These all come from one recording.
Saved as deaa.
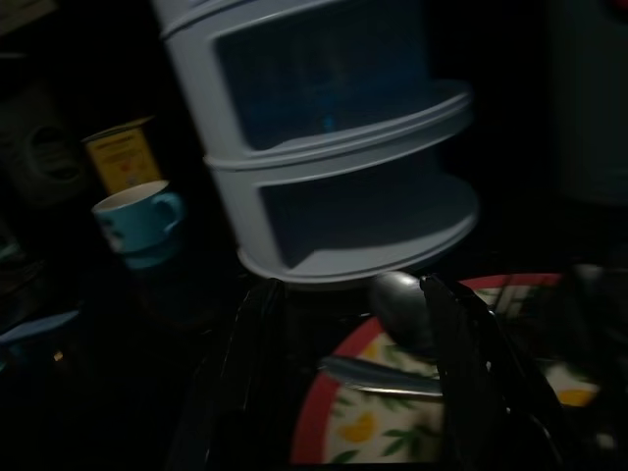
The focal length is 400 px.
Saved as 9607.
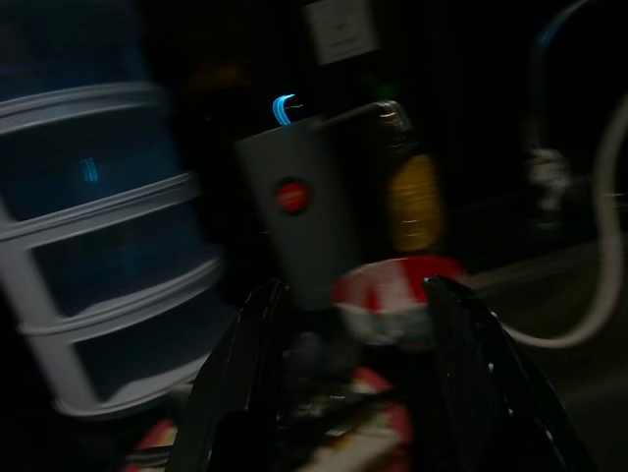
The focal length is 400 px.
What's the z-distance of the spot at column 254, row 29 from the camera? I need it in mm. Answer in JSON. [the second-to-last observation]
{"value_mm": 252}
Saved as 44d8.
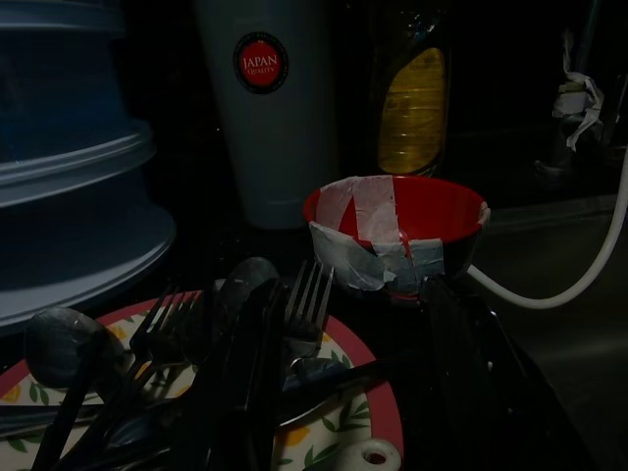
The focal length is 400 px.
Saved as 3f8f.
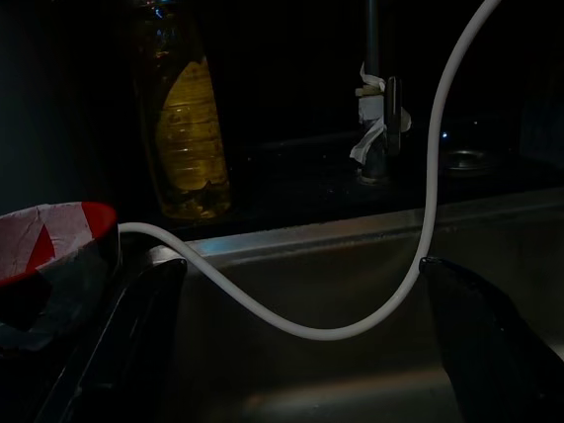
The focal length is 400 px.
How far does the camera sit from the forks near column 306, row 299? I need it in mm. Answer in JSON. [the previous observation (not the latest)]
{"value_mm": 251}
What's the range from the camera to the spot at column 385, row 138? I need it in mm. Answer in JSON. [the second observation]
{"value_mm": 550}
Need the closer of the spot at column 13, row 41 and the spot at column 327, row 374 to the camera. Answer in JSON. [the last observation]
{"value": "spot at column 13, row 41"}
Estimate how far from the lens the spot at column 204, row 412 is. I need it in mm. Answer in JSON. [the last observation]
{"value_mm": 425}
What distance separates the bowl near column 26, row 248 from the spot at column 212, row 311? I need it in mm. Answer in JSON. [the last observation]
{"value_mm": 173}
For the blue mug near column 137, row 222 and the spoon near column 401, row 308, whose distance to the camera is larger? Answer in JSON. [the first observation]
{"value": "blue mug"}
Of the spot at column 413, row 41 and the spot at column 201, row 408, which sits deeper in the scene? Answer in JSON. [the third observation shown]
{"value": "spot at column 413, row 41"}
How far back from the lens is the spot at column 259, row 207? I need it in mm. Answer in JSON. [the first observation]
{"value_mm": 308}
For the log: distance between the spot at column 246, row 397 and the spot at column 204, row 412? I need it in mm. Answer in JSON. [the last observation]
{"value_mm": 50}
